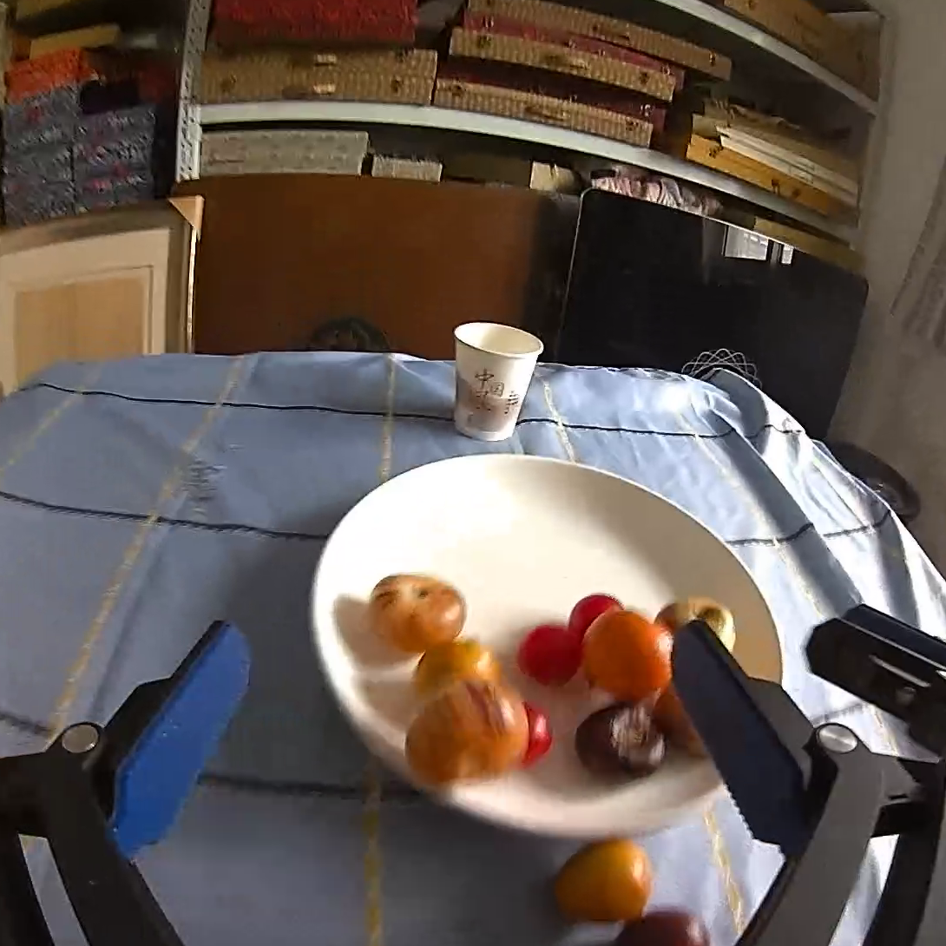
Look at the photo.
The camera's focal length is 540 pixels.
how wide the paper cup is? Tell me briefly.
I'd say 0.062 meters.
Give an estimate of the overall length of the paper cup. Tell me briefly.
Best guess, 0.104 meters.
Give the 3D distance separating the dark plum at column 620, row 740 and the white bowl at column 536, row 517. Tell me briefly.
Close to 0.177 meters.
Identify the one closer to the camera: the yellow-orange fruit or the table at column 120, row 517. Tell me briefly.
The yellow-orange fruit.
